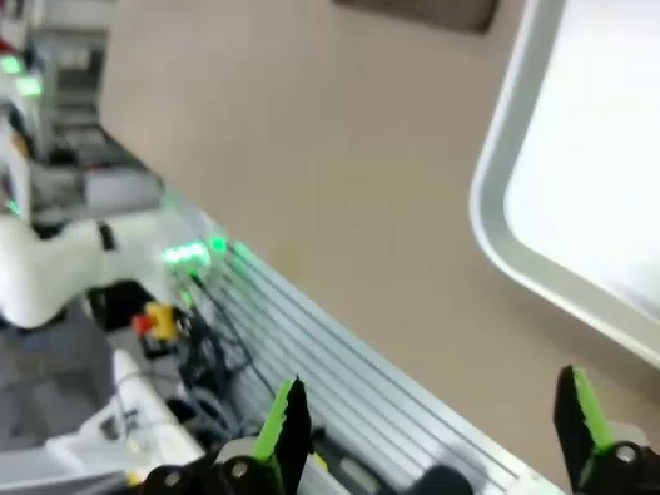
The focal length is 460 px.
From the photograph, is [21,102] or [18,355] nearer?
[21,102]

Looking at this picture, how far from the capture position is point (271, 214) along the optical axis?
457 mm

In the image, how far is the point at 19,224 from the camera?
61.8 cm

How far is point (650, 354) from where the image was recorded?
20.9cm

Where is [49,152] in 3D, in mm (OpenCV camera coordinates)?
(-1294, -441, 1803)

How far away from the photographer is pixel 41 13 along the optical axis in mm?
2376

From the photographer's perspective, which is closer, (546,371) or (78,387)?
(546,371)

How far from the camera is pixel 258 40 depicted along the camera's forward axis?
1.434 feet

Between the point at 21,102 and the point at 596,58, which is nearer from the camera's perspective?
the point at 596,58

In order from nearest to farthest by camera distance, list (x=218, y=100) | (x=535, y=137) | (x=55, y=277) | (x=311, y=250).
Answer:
(x=535, y=137), (x=311, y=250), (x=218, y=100), (x=55, y=277)

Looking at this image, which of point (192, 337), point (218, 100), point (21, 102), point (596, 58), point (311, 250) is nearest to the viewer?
point (596, 58)

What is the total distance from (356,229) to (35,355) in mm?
3939

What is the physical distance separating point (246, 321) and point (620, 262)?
62.9 cm

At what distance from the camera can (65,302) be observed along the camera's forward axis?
24.59 inches

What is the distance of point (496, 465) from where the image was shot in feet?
1.52

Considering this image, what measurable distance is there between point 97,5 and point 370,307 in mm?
3093

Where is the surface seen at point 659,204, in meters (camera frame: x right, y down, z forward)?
(0.193, -0.026, 0.219)

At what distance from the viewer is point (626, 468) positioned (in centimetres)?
6.6

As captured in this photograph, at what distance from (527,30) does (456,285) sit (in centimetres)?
18.3

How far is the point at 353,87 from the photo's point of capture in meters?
0.36

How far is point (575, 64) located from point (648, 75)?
0.158 feet

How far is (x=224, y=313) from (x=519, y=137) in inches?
25.22

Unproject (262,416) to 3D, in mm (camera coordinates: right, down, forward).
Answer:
(-122, 303, 776)
